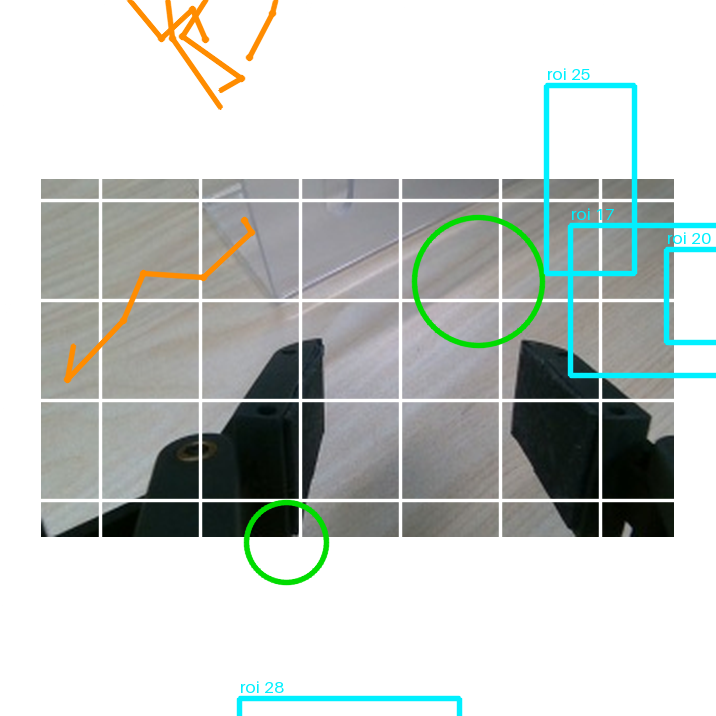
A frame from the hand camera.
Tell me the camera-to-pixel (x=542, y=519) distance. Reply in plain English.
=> Pixel (x=542, y=519) sits about 120 millimetres away.
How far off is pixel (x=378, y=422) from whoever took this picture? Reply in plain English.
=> Estimated at 139 millimetres.
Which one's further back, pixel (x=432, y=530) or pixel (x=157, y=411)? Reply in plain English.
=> Pixel (x=157, y=411) is more distant.
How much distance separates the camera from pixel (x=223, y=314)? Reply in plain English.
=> Close to 164 millimetres.
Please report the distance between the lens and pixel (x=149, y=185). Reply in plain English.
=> 202 millimetres from the camera.
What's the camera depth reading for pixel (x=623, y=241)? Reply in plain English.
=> I'd say 177 millimetres.
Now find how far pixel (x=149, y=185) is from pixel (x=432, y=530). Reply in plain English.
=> My estimate is 182 millimetres.
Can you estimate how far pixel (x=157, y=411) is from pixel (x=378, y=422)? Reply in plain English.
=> Roughly 69 millimetres in a straight line.
